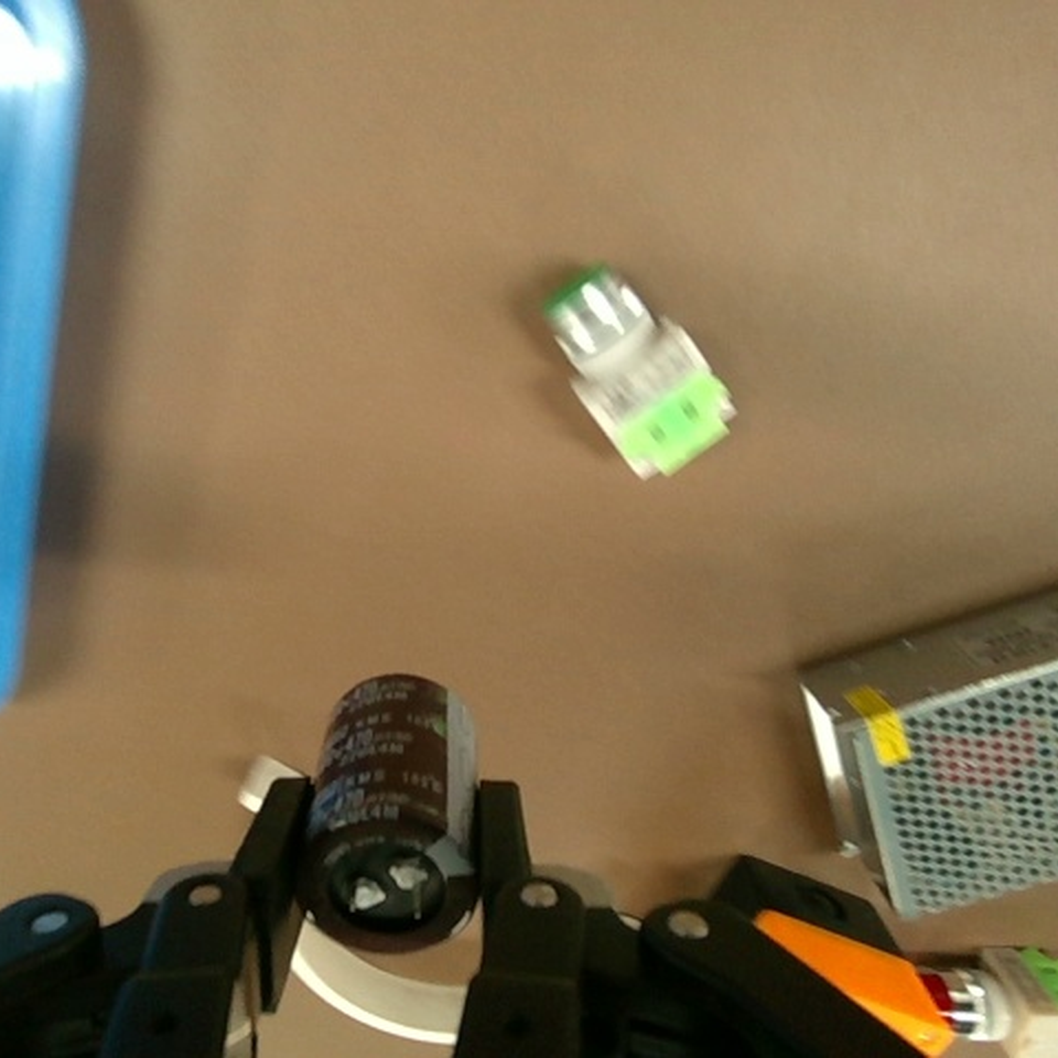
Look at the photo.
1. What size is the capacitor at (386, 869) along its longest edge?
5cm
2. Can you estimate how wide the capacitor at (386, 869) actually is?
3cm
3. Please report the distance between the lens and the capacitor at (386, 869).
13cm
